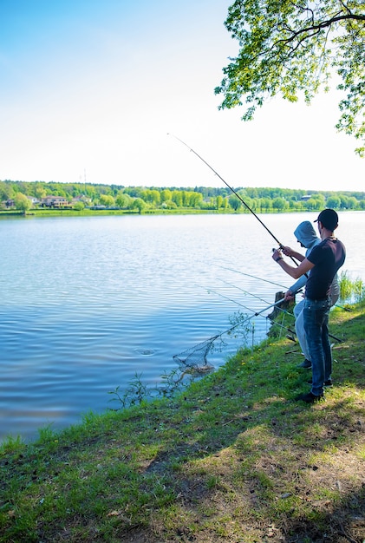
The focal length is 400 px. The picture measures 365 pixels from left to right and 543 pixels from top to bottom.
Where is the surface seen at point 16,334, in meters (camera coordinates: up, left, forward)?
(-1.87, 4.93, 12.02)

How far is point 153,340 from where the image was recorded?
1138 cm

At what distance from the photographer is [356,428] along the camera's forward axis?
467cm

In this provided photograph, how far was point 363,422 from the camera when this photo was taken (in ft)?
15.7

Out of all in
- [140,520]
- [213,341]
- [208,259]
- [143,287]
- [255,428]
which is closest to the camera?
[140,520]

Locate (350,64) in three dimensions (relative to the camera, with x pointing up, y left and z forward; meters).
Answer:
(6.31, -5.13, 12.30)

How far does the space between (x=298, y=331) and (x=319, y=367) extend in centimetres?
94

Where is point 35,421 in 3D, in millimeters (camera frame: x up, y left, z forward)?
(-2568, 2516, 6926)

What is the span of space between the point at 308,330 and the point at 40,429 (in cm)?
435

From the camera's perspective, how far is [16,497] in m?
3.93

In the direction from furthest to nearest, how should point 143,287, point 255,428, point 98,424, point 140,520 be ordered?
point 143,287 > point 98,424 > point 255,428 > point 140,520

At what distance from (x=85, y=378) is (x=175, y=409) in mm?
3383

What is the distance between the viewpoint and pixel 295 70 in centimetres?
1219

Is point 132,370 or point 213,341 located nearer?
point 132,370

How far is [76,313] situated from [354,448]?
11351mm

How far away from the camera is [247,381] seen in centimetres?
678

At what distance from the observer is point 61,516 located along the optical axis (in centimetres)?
355

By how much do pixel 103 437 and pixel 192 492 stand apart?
1.91m

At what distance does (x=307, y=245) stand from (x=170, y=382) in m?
3.87

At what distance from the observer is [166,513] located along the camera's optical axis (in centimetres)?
344

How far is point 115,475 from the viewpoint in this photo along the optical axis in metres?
4.11

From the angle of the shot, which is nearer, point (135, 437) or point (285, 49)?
point (135, 437)

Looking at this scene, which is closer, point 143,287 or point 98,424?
point 98,424
